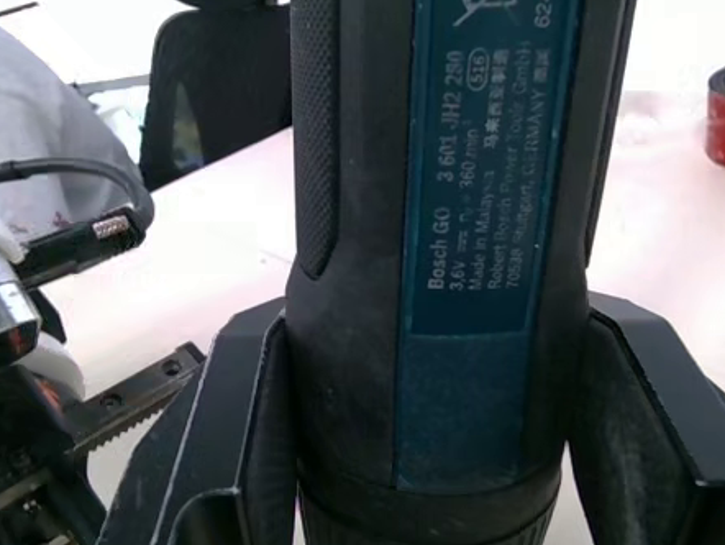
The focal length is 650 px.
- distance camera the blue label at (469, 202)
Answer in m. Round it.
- Estimated at 0.07 metres.
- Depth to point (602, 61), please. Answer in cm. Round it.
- About 6 centimetres from the camera.
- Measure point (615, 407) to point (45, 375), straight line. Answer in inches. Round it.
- About 6 inches, straight-line.
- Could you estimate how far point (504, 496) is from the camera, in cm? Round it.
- Its depth is about 8 centimetres.
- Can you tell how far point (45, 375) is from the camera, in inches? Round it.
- Its depth is about 7 inches.
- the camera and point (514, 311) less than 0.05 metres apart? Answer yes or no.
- No.
